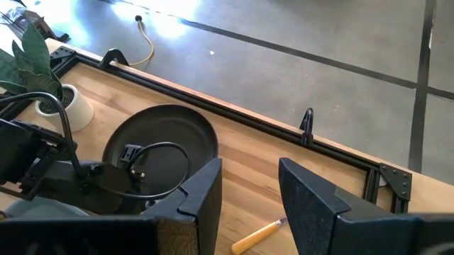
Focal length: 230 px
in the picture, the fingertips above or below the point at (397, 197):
above
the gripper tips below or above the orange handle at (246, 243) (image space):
above
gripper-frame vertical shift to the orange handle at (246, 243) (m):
down: 0.297
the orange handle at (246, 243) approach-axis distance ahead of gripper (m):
0.229
